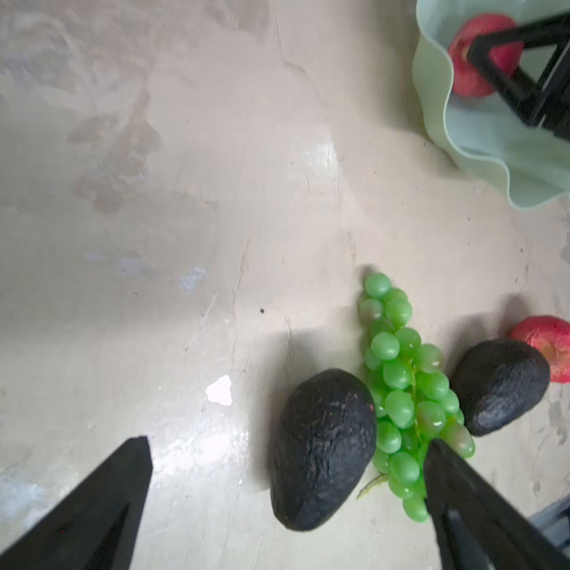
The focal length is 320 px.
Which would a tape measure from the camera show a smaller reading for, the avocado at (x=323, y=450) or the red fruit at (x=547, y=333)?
the avocado
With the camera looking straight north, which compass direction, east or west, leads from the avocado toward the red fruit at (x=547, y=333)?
east
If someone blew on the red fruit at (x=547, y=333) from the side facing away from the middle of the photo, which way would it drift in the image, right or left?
left
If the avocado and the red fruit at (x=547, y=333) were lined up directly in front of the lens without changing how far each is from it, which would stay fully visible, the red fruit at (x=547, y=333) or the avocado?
the avocado
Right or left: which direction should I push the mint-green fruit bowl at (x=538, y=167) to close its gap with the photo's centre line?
left
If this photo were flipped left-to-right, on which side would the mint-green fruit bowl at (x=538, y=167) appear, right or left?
left
